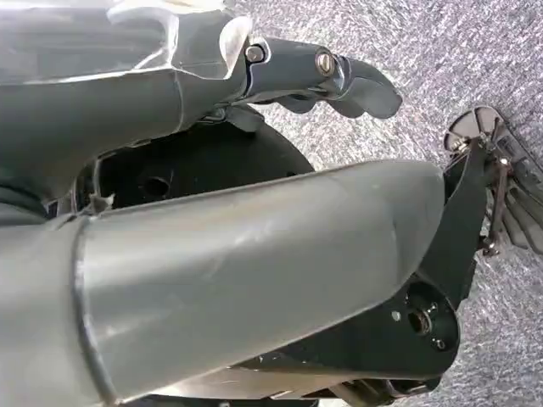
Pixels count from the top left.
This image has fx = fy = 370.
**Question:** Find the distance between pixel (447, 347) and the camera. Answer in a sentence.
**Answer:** The z-distance from the camera to pixel (447, 347) is 23 cm.

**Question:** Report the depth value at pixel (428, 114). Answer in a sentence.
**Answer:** Relative to the camera, pixel (428, 114) sits at a depth of 56 cm.

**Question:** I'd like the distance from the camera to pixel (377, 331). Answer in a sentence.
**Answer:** The camera is separated from pixel (377, 331) by 21 cm.

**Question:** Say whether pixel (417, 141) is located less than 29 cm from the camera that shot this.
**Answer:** No.

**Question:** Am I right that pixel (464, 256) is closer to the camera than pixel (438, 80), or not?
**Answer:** Yes.

